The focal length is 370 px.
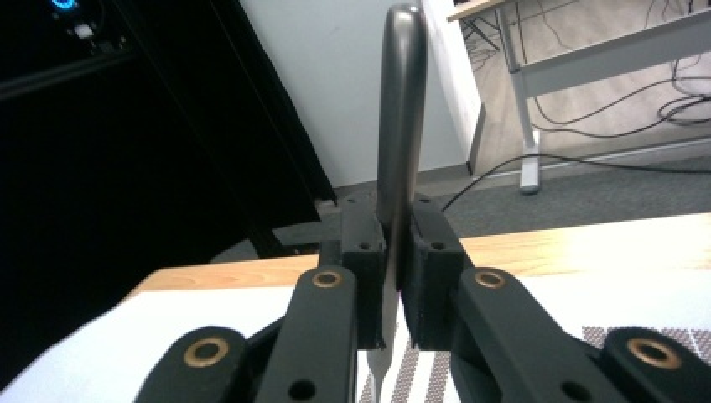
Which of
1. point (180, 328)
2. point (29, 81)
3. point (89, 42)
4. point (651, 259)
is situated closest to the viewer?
point (651, 259)

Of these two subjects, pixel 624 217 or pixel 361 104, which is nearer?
pixel 624 217

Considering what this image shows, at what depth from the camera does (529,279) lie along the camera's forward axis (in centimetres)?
27.7

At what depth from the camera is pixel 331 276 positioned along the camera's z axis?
0.07m

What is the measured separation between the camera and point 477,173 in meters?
1.73

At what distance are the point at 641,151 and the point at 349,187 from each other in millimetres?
1309

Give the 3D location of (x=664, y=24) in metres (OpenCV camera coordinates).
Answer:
(1.154, -0.657, 1.351)

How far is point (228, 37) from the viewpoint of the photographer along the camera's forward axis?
4.082 feet

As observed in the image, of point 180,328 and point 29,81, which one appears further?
point 29,81

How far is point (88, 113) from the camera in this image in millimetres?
1193

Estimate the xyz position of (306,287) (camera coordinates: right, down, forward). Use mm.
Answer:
(-9, 16, 68)

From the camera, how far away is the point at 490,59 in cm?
337.2

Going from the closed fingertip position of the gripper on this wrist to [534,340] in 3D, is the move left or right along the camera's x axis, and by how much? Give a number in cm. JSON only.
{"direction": "right", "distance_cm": 1.9}

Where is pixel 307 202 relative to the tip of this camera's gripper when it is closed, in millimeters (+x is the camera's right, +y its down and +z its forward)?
(-207, -1, 1424)

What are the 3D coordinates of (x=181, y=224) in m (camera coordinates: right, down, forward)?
(-0.696, 0.093, 1.463)

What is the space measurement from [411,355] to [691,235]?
0.741 feet

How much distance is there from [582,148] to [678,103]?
439mm

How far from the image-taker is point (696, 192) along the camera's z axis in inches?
43.68

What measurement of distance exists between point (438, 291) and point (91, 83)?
4.924 ft

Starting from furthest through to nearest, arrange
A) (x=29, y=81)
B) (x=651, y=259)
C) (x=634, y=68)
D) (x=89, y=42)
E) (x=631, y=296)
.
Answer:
(x=634, y=68) → (x=89, y=42) → (x=29, y=81) → (x=651, y=259) → (x=631, y=296)

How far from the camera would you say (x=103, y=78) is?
49.06 inches

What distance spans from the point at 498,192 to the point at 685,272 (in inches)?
53.52

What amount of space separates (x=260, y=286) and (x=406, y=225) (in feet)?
1.33

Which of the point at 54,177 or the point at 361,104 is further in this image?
the point at 361,104

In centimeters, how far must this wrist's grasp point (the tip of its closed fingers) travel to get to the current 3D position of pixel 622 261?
25.6

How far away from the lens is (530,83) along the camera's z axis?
1.57m

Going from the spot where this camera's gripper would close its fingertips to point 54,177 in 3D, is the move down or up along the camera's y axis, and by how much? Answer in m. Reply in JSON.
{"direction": "up", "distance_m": 0.079}
